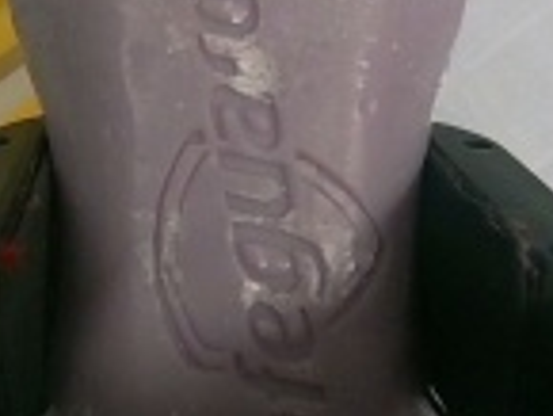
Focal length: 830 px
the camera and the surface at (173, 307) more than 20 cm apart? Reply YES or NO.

NO

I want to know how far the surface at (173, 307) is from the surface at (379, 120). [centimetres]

approximately 3 cm

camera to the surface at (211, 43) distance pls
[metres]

approximately 0.08 m

